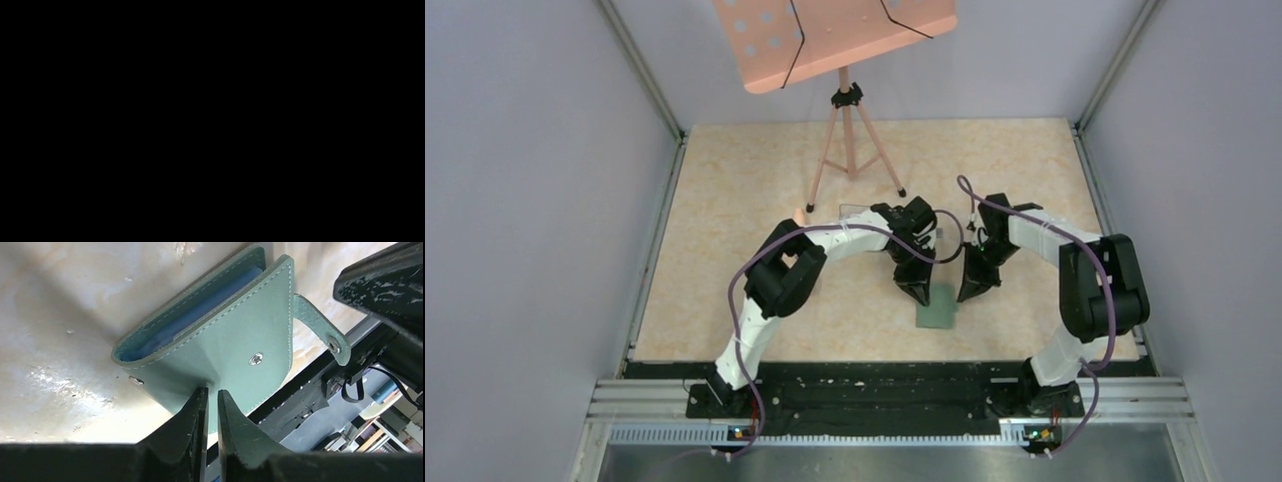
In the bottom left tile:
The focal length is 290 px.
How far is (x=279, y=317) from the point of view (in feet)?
0.436

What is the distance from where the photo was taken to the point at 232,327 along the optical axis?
0.120 m

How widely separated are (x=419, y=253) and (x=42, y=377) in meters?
0.139

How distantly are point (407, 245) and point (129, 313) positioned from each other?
10.8 cm

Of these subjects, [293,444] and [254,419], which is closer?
[254,419]

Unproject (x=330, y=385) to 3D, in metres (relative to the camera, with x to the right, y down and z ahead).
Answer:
(0.134, 0.027, 0.328)

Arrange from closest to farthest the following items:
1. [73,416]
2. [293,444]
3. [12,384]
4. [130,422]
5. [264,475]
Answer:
1. [264,475]
2. [12,384]
3. [73,416]
4. [130,422]
5. [293,444]

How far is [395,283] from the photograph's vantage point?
11.4 centimetres

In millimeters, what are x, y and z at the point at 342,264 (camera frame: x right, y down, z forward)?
(79, -59, 175)

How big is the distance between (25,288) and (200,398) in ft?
0.236

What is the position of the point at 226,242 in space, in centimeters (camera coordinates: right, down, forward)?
(0.6, -4.5, 10.9)

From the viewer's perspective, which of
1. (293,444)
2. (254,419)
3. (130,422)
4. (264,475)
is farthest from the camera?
(293,444)

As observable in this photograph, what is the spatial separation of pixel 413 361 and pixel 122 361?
31.6cm

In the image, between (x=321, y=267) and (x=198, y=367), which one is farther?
(x=321, y=267)

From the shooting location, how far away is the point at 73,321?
0.095m

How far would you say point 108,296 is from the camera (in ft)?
0.313

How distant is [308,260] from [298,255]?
0.43 inches

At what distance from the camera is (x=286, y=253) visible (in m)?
0.136

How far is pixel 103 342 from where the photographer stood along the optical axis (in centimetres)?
10.8

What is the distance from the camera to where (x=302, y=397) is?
0.317m

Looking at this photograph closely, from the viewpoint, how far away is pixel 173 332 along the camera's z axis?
0.388ft

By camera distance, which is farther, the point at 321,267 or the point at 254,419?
the point at 254,419

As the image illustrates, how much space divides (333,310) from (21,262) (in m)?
0.199
